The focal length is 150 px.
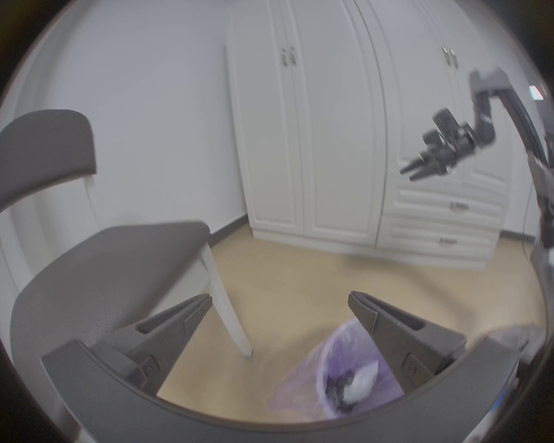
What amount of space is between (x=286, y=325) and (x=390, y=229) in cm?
63.4

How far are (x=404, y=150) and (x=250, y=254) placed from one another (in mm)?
951

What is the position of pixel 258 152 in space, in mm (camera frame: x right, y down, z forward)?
(-93, -386, 779)

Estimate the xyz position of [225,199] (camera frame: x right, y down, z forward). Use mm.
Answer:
(-371, -174, 1073)

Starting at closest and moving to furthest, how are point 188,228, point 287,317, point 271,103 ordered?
point 188,228 < point 287,317 < point 271,103

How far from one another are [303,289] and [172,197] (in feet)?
2.645

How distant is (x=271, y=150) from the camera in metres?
0.741

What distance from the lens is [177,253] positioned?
0.470 ft

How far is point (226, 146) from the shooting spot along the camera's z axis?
1.012 metres

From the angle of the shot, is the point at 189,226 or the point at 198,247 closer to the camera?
the point at 198,247

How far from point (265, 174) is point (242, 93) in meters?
0.488

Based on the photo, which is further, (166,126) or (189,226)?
(166,126)

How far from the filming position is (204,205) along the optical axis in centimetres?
91.2

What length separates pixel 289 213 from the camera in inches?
33.38

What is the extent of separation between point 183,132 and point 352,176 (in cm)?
93.6

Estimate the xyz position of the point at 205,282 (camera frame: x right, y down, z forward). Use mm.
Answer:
(-115, 97, 220)

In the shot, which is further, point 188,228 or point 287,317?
point 287,317

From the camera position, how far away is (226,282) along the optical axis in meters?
0.676

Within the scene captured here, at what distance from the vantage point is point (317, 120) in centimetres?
58.5

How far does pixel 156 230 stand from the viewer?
20.4 cm

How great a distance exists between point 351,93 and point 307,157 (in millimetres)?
359

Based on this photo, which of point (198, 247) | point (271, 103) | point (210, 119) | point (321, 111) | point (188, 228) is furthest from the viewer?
point (210, 119)

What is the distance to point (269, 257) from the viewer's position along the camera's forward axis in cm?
83.4
